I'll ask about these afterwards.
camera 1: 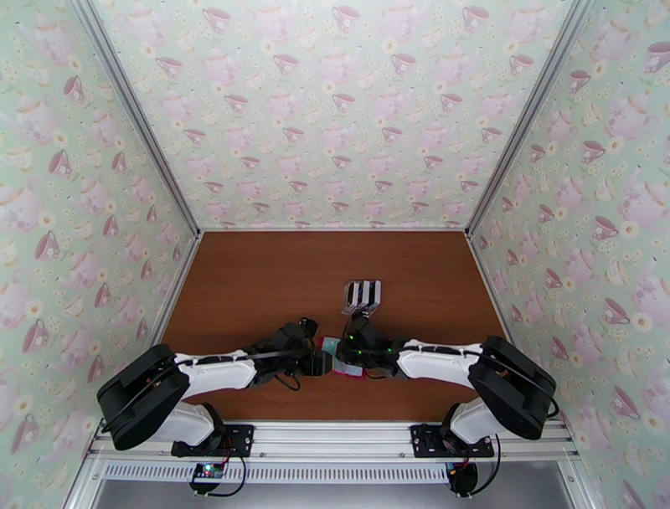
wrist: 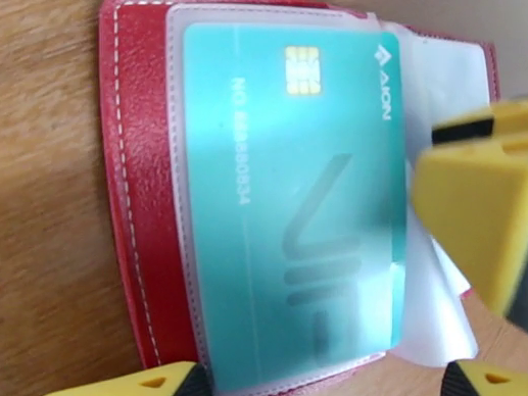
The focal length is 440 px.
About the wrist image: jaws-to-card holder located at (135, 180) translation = Left 4 cm / up 4 cm / forward 1 cm
